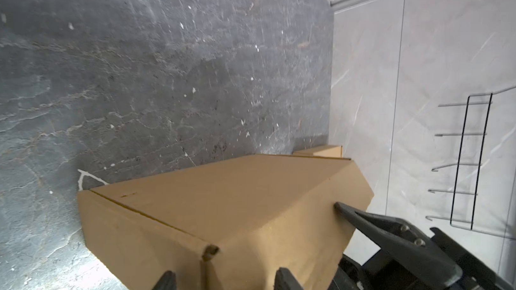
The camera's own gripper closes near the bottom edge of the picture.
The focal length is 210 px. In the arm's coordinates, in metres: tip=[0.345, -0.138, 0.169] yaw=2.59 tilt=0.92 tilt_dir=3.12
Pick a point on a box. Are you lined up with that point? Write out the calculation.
Box: at (235, 199)
Going straight down, the gripper lands at: (224, 285)
Gap right in the picture ≈ 0.043 m
Gap up in the picture ≈ 0.025 m
Picture right, in the arm's axes = (cos(yaw), sin(yaw)) = (cos(2.59), sin(2.59)) = (-0.852, 0.524)
Picture up, in the arm's axes = (-sin(yaw), cos(yaw)) = (-0.524, -0.852)
Move = gap right × picture right + gap up × picture up = 0.043 × (-0.852, 0.524) + 0.025 × (-0.524, -0.852) = (-0.050, 0.001) m
Target = tip + move = (0.345, -0.138) + (-0.050, 0.001) = (0.295, -0.137) m
Length of the move = √((-0.050)² + 0.001²) = 0.050 m
Lined up (within 0.02 m)? 0.050 ≥ 0.02, so no
